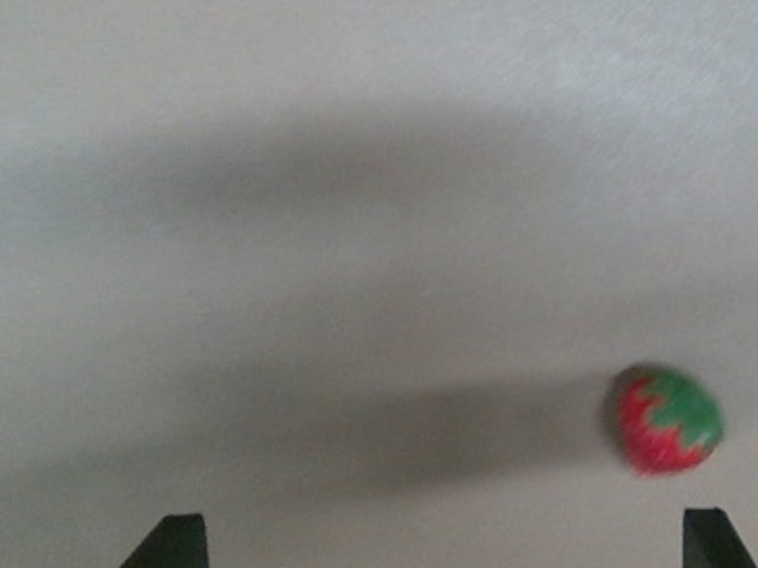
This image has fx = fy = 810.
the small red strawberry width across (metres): 0.032
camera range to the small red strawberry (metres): 0.246
